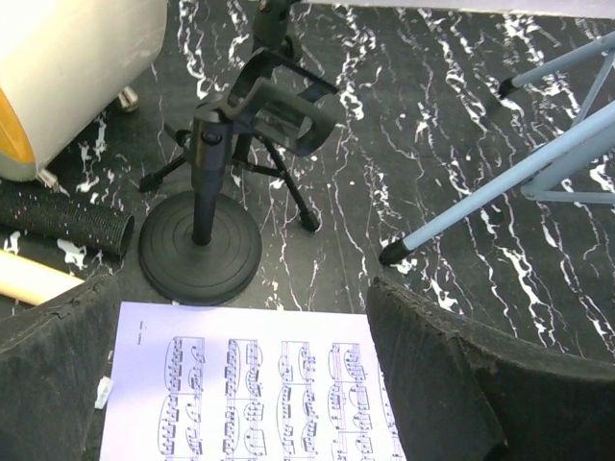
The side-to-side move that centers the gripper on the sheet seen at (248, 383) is 0.3 centimetres to the right.
